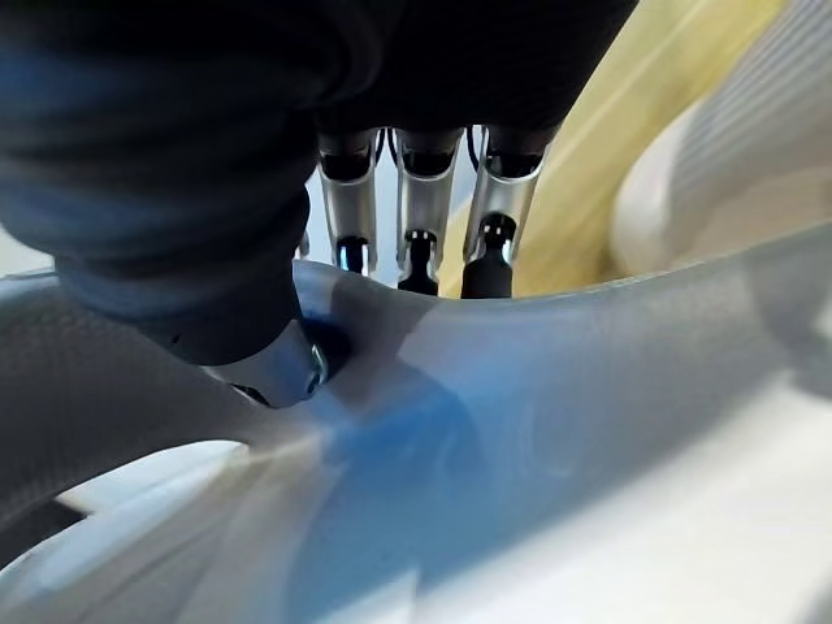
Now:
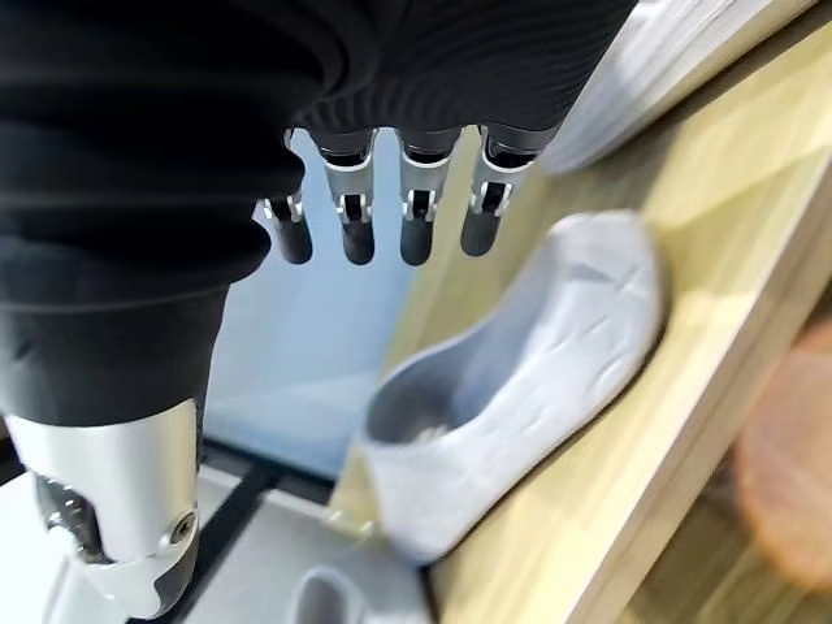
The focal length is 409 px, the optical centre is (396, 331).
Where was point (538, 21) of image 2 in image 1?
on the gripper
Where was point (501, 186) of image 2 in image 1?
on the gripper
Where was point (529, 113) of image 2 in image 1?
on the gripper
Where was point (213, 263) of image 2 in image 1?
on the gripper
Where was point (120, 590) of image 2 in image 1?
moved
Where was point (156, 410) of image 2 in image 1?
on the gripper
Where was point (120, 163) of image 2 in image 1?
on the gripper
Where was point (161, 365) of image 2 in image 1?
on the gripper
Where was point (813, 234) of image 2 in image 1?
out of view
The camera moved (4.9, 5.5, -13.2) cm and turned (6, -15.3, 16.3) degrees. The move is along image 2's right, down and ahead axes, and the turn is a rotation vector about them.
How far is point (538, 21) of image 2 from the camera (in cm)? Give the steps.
Same point in image 1: it moves with the camera, so can't triangulate
Depth ≈ 5.8 cm
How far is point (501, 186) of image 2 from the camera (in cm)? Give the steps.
Same point in image 1: it moves with the camera, so can't triangulate
Depth ≈ 12.6 cm
